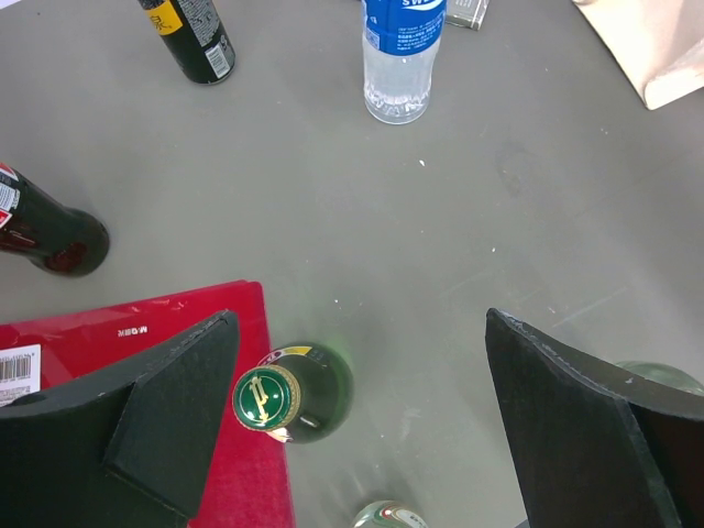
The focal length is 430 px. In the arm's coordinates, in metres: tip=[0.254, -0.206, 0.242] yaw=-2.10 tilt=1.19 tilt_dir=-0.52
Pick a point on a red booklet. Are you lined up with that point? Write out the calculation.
Red booklet: pixel (248, 494)
Where the gripper would land if it went straight down: (366, 370)
Offset right in the image ≈ -0.093 m
Offset up in the image ≈ -0.096 m
Image right, in the arm's axes = (cos(yaw), sin(yaw)) = (cos(-2.10), sin(-2.10)) = (-0.505, -0.863)
Image up, in the arm's axes = (-sin(yaw), cos(yaw)) = (0.863, -0.505)
Move = offset right × image right + offset up × image up = -0.093 × (-0.505, -0.863) + (-0.096) × (0.863, -0.505) = (-0.036, 0.129) m
Goal = tip + move = (0.254, -0.206) + (-0.036, 0.129) = (0.218, -0.077) m
Distance to move = √((-0.036)² + 0.129²) = 0.134 m
Lined up (within 0.02 m)? 0.134 ≥ 0.02, so no
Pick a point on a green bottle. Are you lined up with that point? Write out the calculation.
Green bottle: pixel (294, 398)
Where the gripper would land if it went straight down: (366, 370)
Offset right in the image ≈ -0.029 m
Offset up in the image ≈ -0.025 m
Image right, in the arm's axes = (cos(yaw), sin(yaw)) = (cos(-2.10), sin(-2.10)) = (-0.505, -0.863)
Image up, in the arm's axes = (-sin(yaw), cos(yaw)) = (0.863, -0.505)
Move = offset right × image right + offset up × image up = -0.029 × (-0.505, -0.863) + (-0.025) × (0.863, -0.505) = (-0.007, 0.038) m
Goal = tip + move = (0.254, -0.206) + (-0.007, 0.038) = (0.247, -0.168) m
Distance to move = √((-0.007)² + 0.038²) = 0.039 m
Lined up (within 0.02 m)? 0.039 ≥ 0.02, so no
